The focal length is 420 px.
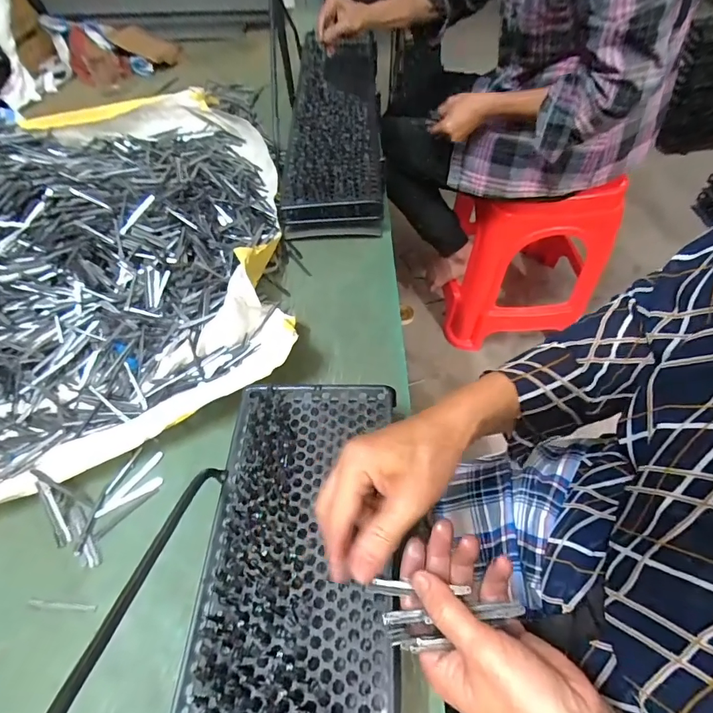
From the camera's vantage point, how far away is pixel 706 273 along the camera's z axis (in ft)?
0.935

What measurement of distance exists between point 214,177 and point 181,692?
0.650 metres

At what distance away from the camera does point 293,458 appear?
370 mm

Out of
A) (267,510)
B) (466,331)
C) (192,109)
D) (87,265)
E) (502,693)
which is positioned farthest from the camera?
(466,331)

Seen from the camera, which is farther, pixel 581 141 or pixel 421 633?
pixel 581 141

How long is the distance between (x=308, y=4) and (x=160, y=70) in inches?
46.80

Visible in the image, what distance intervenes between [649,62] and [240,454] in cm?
74.9

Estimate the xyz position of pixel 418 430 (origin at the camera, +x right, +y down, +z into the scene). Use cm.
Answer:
(4.3, 5.1, 28.9)

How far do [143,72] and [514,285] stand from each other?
1.230 meters

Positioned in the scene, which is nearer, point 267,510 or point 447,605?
point 447,605

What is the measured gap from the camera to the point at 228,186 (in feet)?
2.182

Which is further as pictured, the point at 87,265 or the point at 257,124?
the point at 257,124

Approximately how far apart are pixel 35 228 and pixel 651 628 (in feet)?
2.578

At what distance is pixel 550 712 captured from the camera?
0.710 ft

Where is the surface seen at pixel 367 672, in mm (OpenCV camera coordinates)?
(7, 211, 282)

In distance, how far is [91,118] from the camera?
793mm

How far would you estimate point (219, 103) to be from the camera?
88.7 cm

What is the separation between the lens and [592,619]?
12.26 inches

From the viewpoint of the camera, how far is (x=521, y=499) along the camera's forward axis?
0.423 m

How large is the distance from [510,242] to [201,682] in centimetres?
97.1

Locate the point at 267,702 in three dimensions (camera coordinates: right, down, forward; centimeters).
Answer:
(-5.8, 22.5, 27.5)

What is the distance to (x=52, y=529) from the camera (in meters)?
0.403

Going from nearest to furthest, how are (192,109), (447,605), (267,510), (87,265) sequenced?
(447,605) → (267,510) → (87,265) → (192,109)
